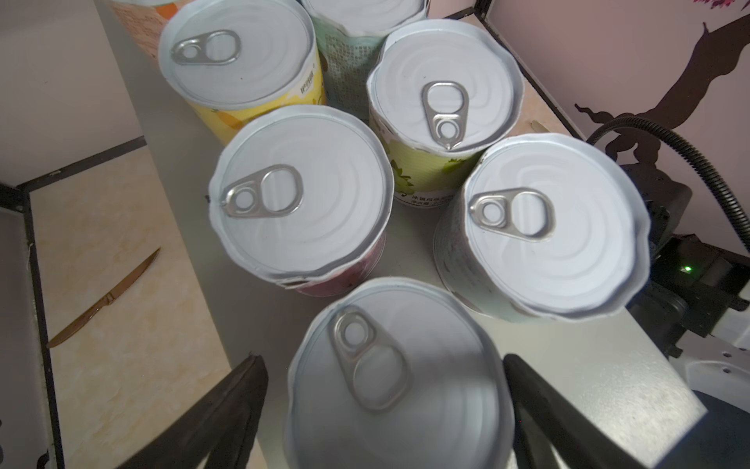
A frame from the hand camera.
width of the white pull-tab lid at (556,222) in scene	7.4 centimeters
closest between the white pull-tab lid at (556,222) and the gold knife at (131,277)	The white pull-tab lid
